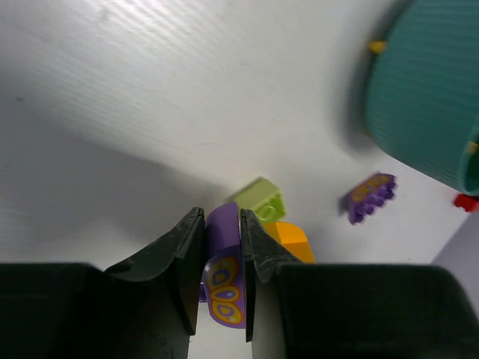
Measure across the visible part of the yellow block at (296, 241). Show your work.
Real size ≈ 2.8 cm
Endpoints: (273, 222), (313, 255)
Size in the image = √((313 - 273)² + (255 - 222)²) = 52 px
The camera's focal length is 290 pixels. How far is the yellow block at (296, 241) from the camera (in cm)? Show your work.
Depth = focal length × real size / size in the image = 290 × 2.8 / 52 = 15.6 cm
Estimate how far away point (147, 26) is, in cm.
14.1
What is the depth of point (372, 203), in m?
0.31
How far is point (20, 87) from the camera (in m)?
0.13
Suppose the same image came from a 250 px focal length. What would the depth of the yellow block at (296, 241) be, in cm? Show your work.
Depth = focal length × real size / size in the image = 250 × 2.8 / 52 = 13.5 cm
